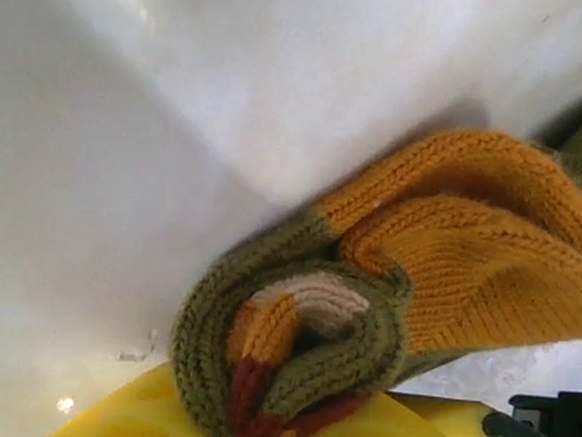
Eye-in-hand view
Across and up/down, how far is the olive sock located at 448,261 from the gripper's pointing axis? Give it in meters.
0.031 to the right; 0.022 up
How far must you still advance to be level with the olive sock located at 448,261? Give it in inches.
0.3
